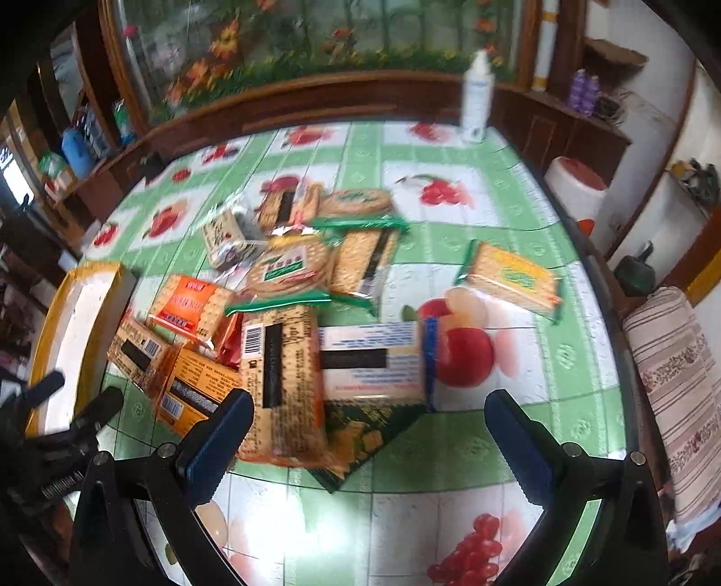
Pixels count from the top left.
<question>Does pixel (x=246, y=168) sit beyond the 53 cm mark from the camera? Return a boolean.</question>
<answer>false</answer>
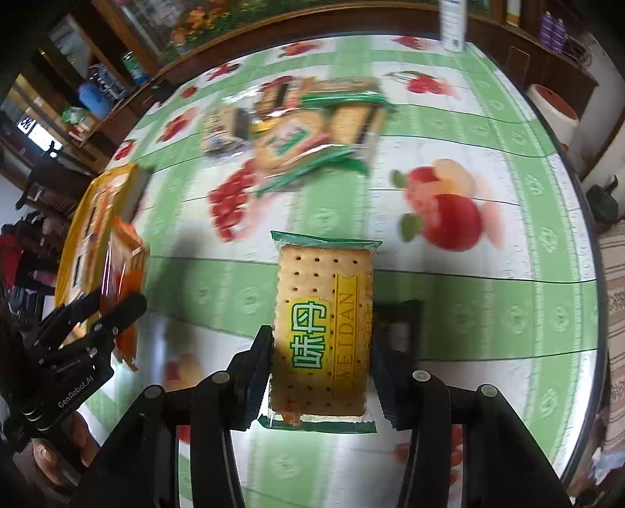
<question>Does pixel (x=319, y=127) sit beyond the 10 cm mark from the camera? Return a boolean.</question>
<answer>true</answer>
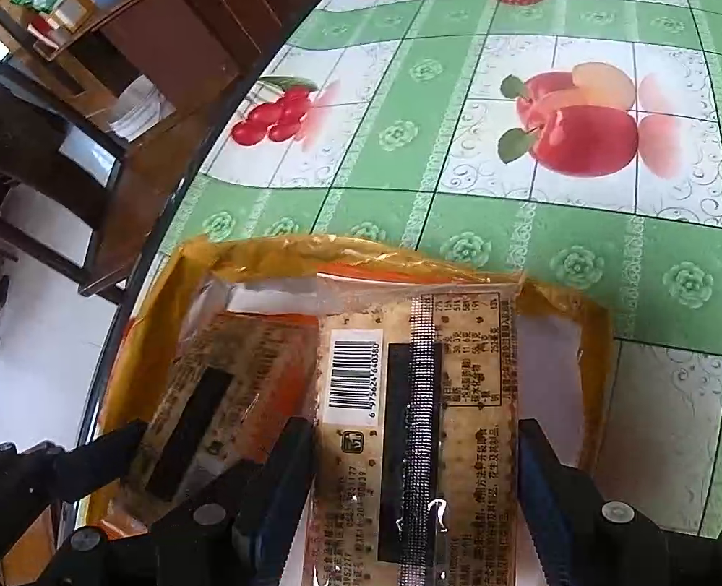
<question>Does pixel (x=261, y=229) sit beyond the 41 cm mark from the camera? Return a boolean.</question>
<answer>false</answer>
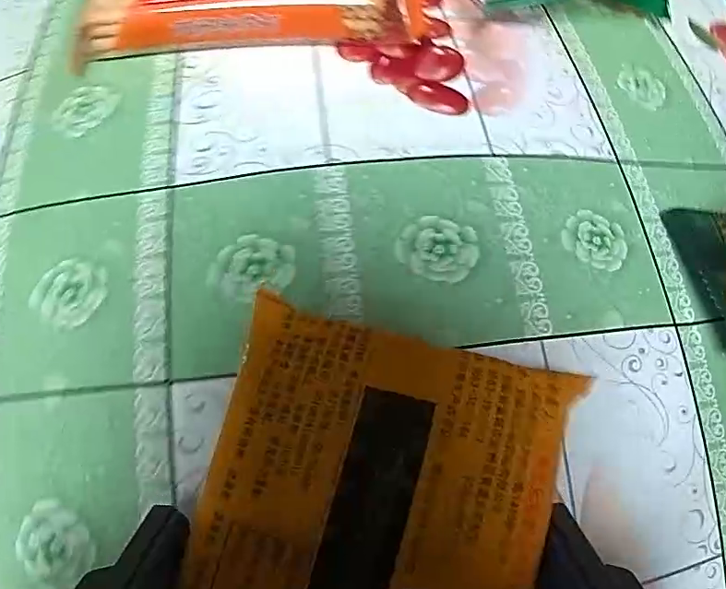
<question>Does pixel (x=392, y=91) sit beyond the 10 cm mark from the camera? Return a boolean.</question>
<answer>true</answer>
